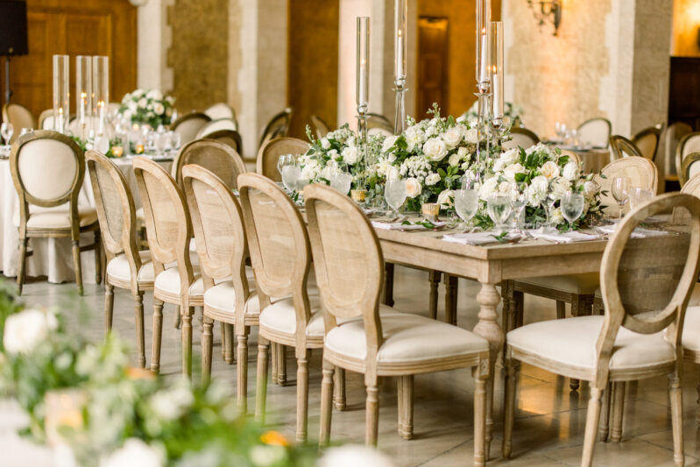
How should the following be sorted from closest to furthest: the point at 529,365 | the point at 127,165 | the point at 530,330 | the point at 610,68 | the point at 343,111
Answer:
1. the point at 530,330
2. the point at 529,365
3. the point at 127,165
4. the point at 610,68
5. the point at 343,111

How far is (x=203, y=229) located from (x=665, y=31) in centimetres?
635

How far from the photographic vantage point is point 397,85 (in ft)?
15.8

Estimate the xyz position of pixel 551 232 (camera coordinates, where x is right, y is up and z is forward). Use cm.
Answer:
(72, 0, 382)

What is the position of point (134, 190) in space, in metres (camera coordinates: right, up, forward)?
(-1.42, 0.28, 7.18)

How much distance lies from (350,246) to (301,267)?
0.28 m

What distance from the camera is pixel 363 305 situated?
3.42 meters

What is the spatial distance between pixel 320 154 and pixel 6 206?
2994 millimetres

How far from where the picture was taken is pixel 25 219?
21.3 feet

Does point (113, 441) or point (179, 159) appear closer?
point (113, 441)

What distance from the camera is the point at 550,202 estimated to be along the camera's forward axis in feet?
12.8

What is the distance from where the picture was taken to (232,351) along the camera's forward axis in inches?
198

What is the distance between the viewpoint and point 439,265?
145 inches

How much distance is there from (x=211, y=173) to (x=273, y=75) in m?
10.2

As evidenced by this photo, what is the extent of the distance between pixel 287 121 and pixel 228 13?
12.6 ft

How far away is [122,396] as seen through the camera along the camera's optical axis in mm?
1490

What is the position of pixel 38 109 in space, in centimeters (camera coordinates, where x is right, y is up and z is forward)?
(-389, 155, 1363)

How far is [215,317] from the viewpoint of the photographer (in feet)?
13.9

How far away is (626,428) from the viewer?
406cm

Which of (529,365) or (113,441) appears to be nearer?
(113,441)

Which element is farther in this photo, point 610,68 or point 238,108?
point 238,108

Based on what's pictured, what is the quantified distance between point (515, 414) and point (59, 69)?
5.64 m

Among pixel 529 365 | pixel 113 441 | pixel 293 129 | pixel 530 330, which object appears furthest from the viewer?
pixel 293 129
